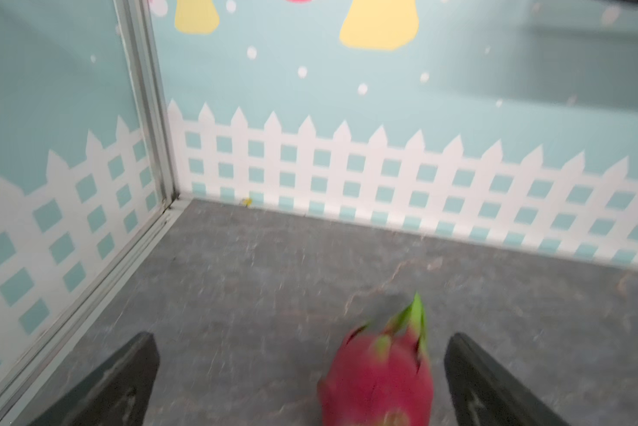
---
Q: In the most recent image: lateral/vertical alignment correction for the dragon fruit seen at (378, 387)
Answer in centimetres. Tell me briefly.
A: I'd say 6.0 cm right and 13.7 cm down.
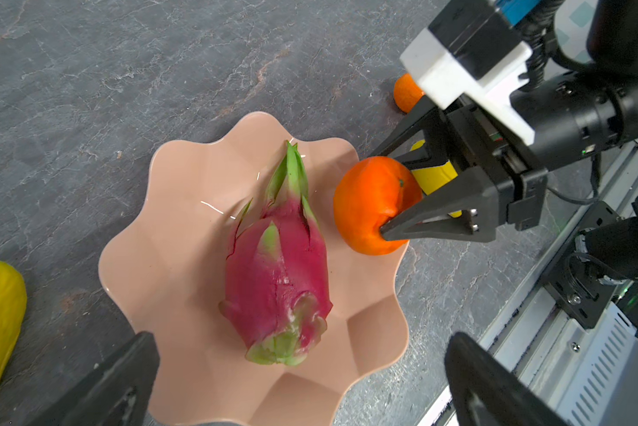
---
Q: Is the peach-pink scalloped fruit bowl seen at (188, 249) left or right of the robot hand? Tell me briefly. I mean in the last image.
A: Pretty sure it's left.
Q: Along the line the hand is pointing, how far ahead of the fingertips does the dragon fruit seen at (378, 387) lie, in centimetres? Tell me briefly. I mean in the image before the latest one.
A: Around 6.9 cm to go.
